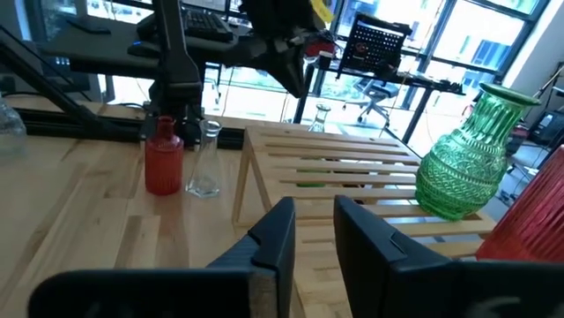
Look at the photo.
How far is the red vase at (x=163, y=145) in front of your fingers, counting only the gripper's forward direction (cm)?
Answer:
33.2 centimetres.
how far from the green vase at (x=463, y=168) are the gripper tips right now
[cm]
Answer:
21.7 centimetres.
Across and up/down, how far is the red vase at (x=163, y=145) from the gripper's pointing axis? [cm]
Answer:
Left 20.7 centimetres, down 8.1 centimetres.
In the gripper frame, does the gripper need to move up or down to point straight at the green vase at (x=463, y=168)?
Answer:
Down.
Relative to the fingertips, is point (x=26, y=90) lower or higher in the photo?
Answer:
Higher.
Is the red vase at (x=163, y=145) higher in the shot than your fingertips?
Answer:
Yes.
